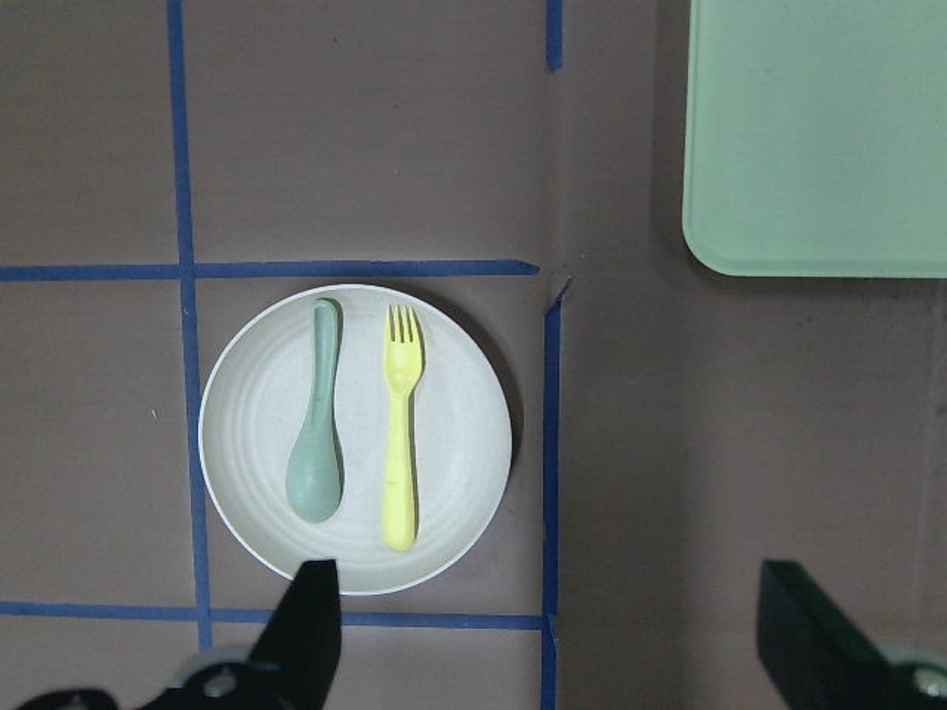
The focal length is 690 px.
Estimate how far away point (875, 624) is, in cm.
46.0
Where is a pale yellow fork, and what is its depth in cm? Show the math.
Location: (401, 445)
Opposite edges: (403, 305), (403, 550)
Size in the image = 550 - 305 = 245 px
Physical size ≈ 16.3 cm
Depth = focal length * physical size / size in the image = 690 * 16.3 / 245 = 45.9 cm
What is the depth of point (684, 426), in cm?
45.3
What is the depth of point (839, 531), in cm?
45.4
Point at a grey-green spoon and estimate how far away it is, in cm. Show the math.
Location: (318, 445)
Opposite edges: (314, 303), (314, 522)
Size in the image = 522 - 303 = 219 px
Physical size ≈ 15.1 cm
Depth = focal length * physical size / size in the image = 690 * 15.1 / 219 = 47.6 cm
